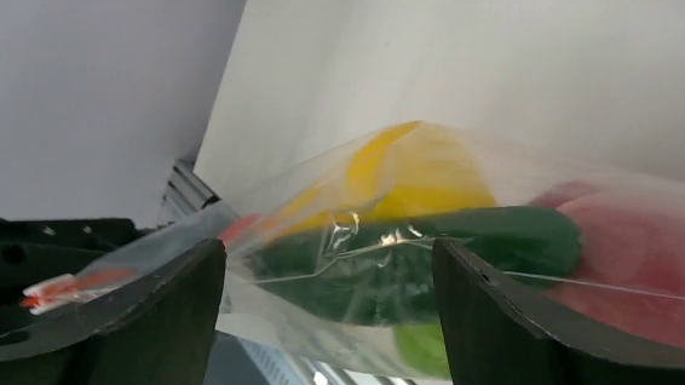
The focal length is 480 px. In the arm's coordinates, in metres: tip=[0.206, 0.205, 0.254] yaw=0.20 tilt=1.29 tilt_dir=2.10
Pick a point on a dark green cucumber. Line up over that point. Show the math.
Dark green cucumber: pixel (361, 274)
Where the gripper would land: (427, 259)
Gap right in the image ≈ -0.022 m
Gap up in the image ≈ -0.005 m
Image right, in the arm's axes = (cos(yaw), sin(yaw)) = (cos(0.20), sin(0.20)) = (0.980, 0.199)
Image up, in the arm's axes = (-sin(yaw), cos(yaw)) = (-0.199, 0.980)
Move = gap right · image right + gap up · image up = -0.022 · (0.980, 0.199) + (-0.005) · (-0.199, 0.980) = (-0.021, -0.009) m
New position = tip + move = (0.206, 0.205) + (-0.021, -0.009) = (0.185, 0.196) m
Length of the move = √((-0.021)² + (-0.009)²) = 0.023 m
Lined up already (within 0.02 m)? 0.023 ≥ 0.02, so no
